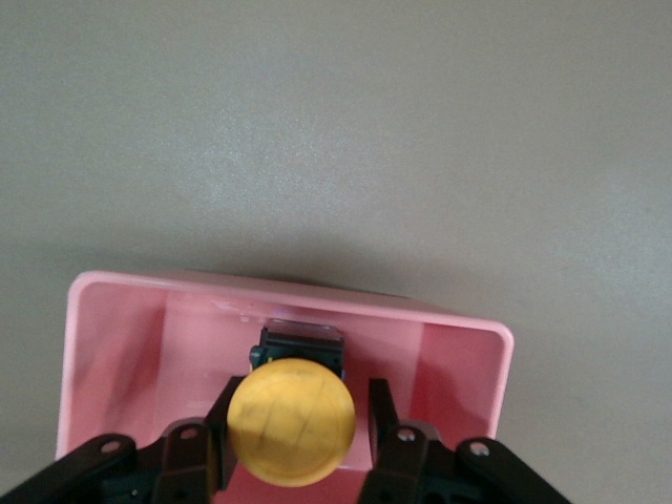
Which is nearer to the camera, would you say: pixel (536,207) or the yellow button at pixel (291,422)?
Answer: The yellow button at pixel (291,422).
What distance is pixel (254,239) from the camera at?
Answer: 19.7 centimetres.
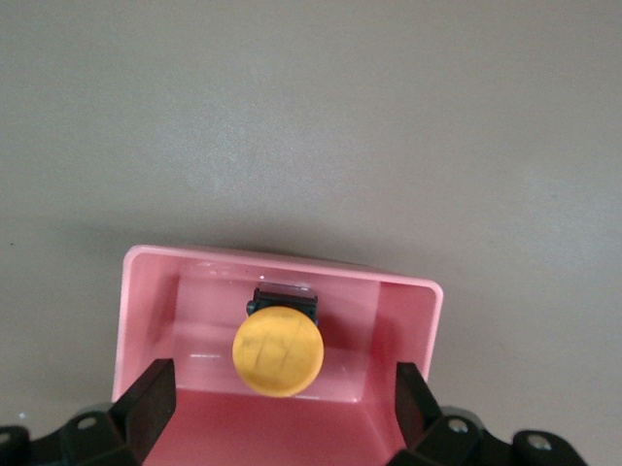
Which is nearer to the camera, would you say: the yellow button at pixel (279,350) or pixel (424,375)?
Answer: The yellow button at pixel (279,350).
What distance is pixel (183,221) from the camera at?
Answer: 22.9 centimetres.
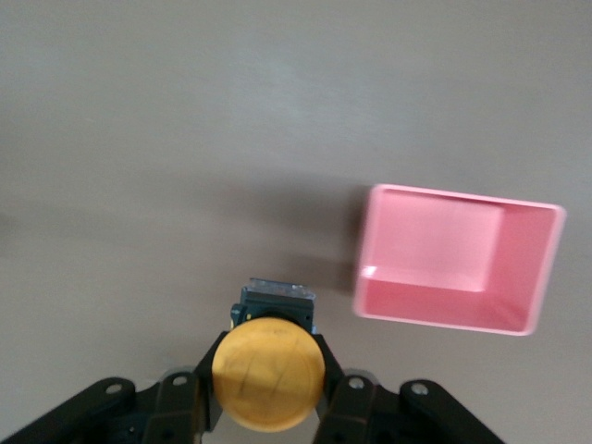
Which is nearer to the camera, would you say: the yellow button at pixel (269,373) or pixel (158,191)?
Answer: The yellow button at pixel (269,373).
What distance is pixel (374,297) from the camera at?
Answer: 32.0 centimetres.
